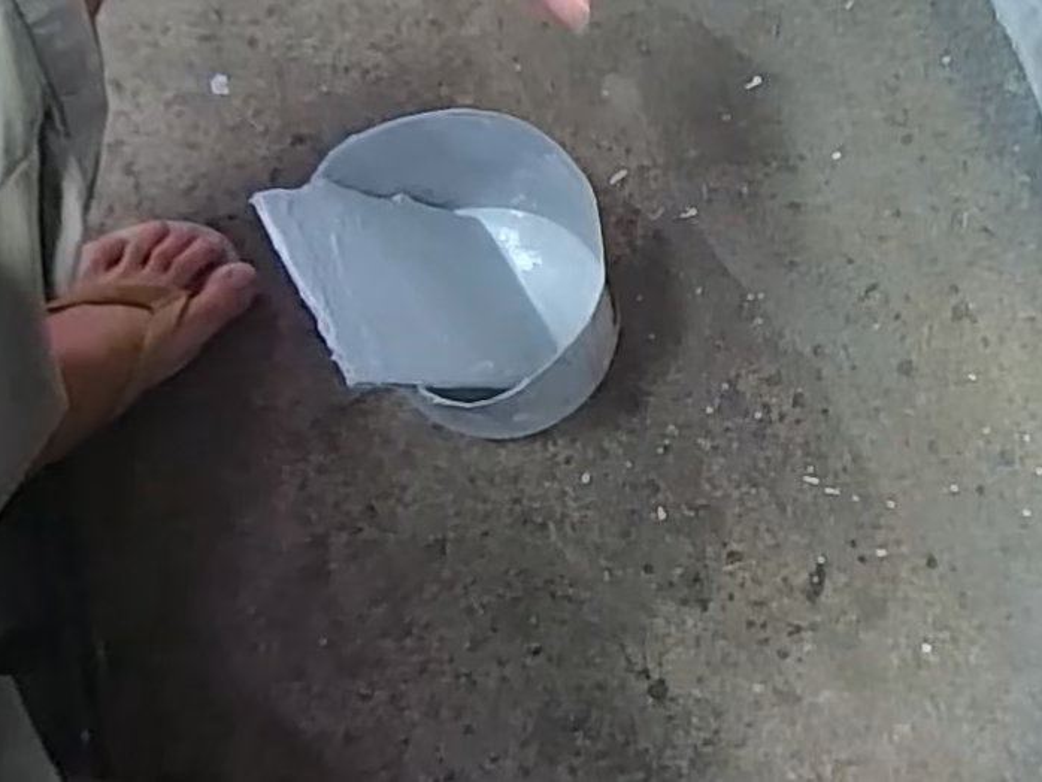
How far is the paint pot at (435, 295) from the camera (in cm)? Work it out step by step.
Edges: (383, 123), (544, 430)
Real size ~ 19.9 cm
Size in the image = sqrt((544 - 383)**2 + (430 - 123)**2) = 347 px
Focal length ~ 990 px
Depth = focal length * real size / size in the image = 990 * 19.9 / 347 = 56.8 cm
